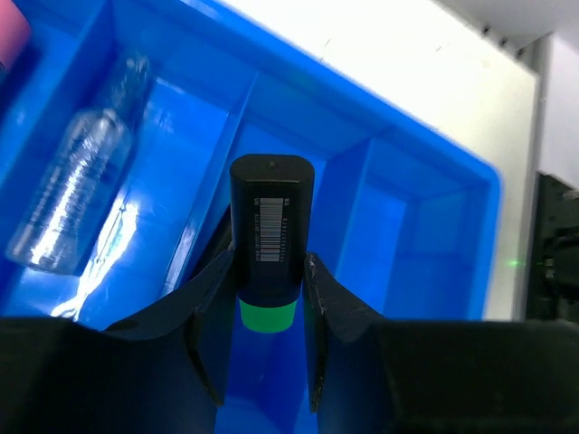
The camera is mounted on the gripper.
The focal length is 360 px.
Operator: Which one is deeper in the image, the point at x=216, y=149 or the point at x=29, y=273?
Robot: Of the point at x=29, y=273 and the point at x=216, y=149, the more remote from the camera is the point at x=216, y=149.
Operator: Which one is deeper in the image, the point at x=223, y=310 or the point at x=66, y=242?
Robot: Of the point at x=66, y=242 and the point at x=223, y=310, the more remote from the camera is the point at x=66, y=242.
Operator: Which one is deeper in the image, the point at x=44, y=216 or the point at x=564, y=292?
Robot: Of the point at x=564, y=292 and the point at x=44, y=216, the more remote from the camera is the point at x=564, y=292.
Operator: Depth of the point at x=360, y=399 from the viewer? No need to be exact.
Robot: The distance between the camera and the point at x=360, y=399 comes out to 0.04 metres.
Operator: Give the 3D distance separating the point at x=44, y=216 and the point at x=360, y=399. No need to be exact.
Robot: The vector from the point at x=44, y=216 to the point at x=360, y=399 has a length of 0.19 metres.
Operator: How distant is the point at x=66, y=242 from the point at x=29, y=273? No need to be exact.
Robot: The distance from the point at x=29, y=273 to the point at x=66, y=242 is 0.03 metres.
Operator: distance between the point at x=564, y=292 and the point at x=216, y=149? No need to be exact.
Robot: As the crow flies, the point at x=564, y=292 to the point at x=216, y=149 is 0.36 metres.
